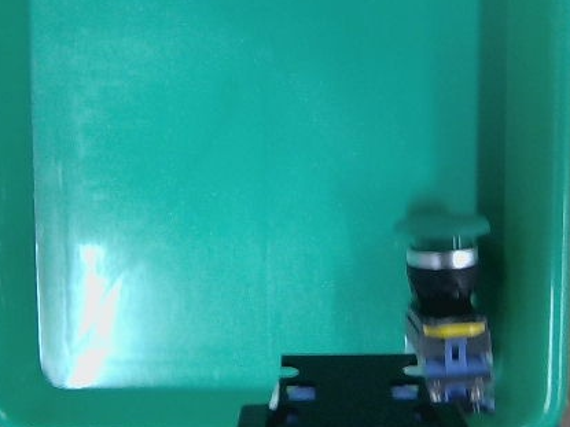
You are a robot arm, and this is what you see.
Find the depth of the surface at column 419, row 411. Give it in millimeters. Somewhere near 144 millimeters.
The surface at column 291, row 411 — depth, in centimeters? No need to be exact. About 14 centimeters from the camera.
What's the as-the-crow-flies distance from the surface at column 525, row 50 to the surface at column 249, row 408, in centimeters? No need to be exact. roughly 19 centimeters
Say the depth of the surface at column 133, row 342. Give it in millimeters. 292 millimeters.
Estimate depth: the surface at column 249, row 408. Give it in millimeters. Its depth is about 147 millimeters.
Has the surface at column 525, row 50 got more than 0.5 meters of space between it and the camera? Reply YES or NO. NO.
